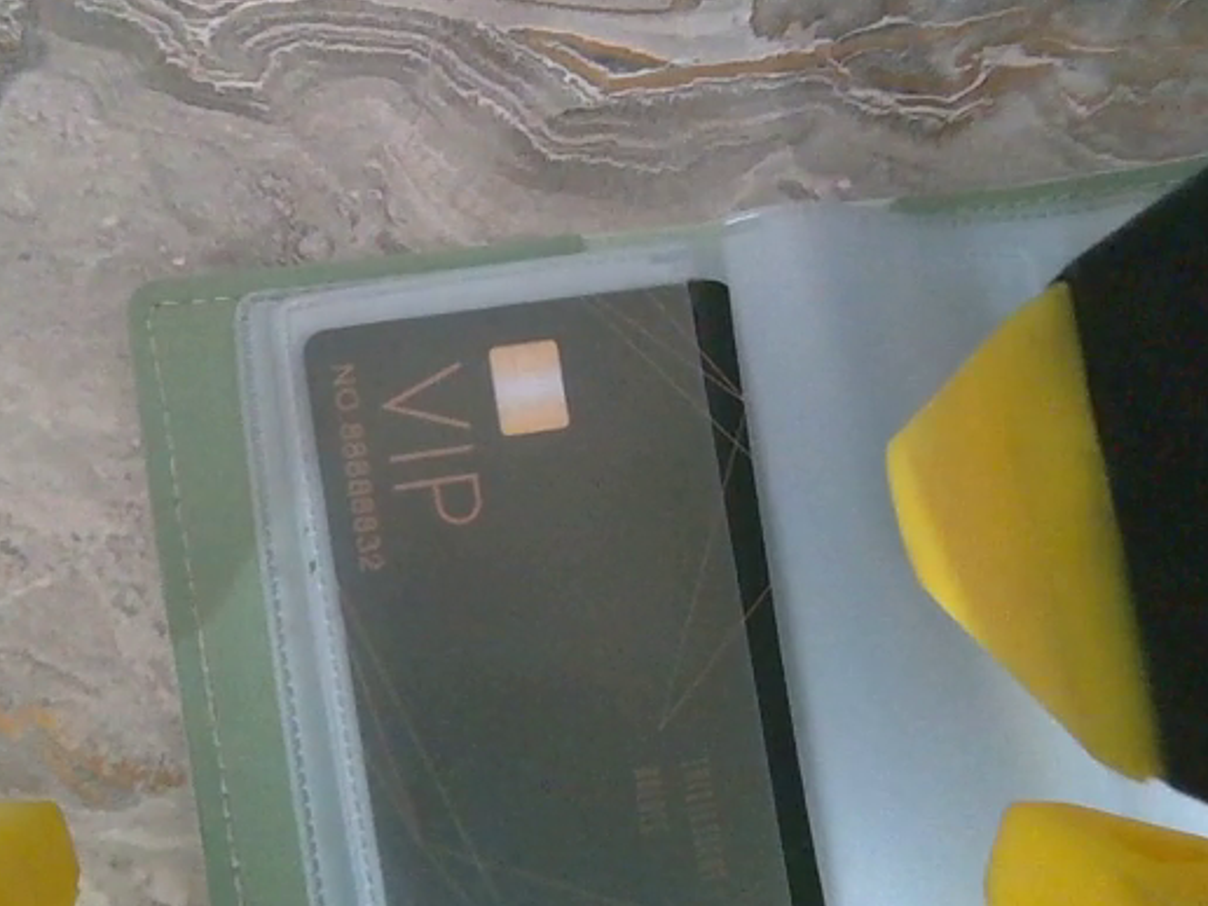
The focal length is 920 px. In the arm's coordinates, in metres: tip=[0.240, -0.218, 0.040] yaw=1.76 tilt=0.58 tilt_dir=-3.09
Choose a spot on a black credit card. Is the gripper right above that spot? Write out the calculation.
Black credit card: at (556, 673)
Where the gripper would land: (518, 820)
Error right in the image ≈ 0.004 m
Error up in the image ≈ 0.017 m
Image right, in the arm's axes = (cos(yaw), sin(yaw)) = (cos(1.76), sin(1.76)) = (-0.188, 0.982)
Image up, in the arm's axes = (-sin(yaw), cos(yaw)) = (-0.982, -0.188)
Move = error right × image right + error up × image up = 0.004 × (-0.188, 0.982) + 0.017 × (-0.982, -0.188) = (-0.017, 0.001) m
New position = tip + move = (0.240, -0.218) + (-0.017, 0.001) = (0.223, -0.217) m
Distance to move = √((-0.017)² + 0.001²) = 0.017 m
Lined up (within 0.02 m)? 0.017 < 0.02, so yes
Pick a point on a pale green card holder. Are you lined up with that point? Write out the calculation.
Pale green card holder: at (200, 649)
Where the gripper would land: (518, 820)
Error right in the image ≈ -0.040 m
Error up in the image ≈ 0.020 m
Image right, in the arm's axes = (cos(yaw), sin(yaw)) = (cos(1.76), sin(1.76)) = (-0.188, 0.982)
Image up, in the arm's axes = (-sin(yaw), cos(yaw)) = (-0.982, -0.188)
Move = error right × image right + error up × image up = -0.040 × (-0.188, 0.982) + 0.020 × (-0.982, -0.188) = (-0.012, -0.043) m
New position = tip + move = (0.240, -0.218) + (-0.012, -0.043) = (0.228, -0.261) m
Distance to move = √((-0.012)² + (-0.043)²) = 0.045 m
Lined up (within 0.02 m)? 0.045 ≥ 0.02, so no
